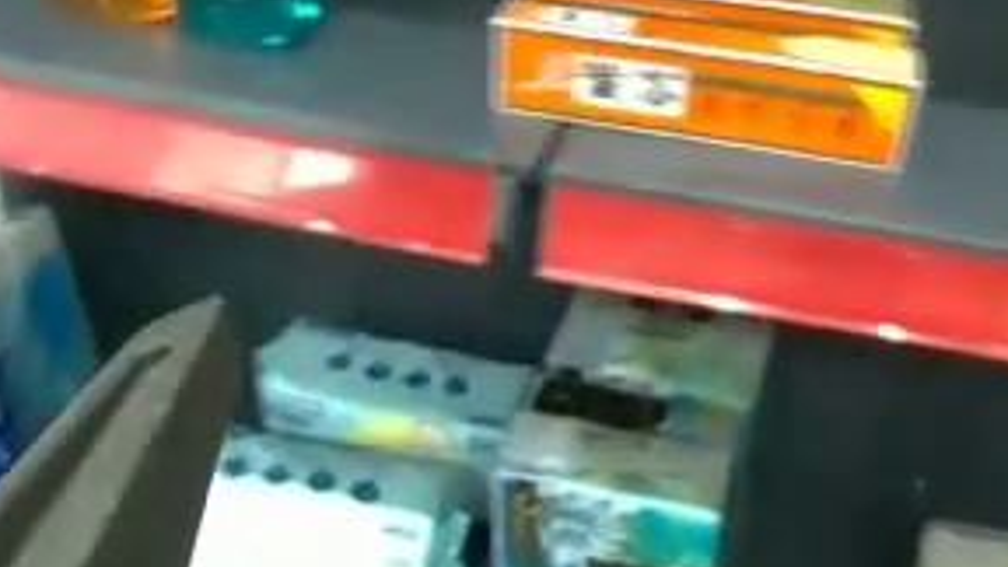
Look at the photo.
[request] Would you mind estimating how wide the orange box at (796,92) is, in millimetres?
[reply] 52 mm
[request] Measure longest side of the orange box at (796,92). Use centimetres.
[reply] 18.7 cm
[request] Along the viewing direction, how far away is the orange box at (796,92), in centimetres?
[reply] 50.3 cm
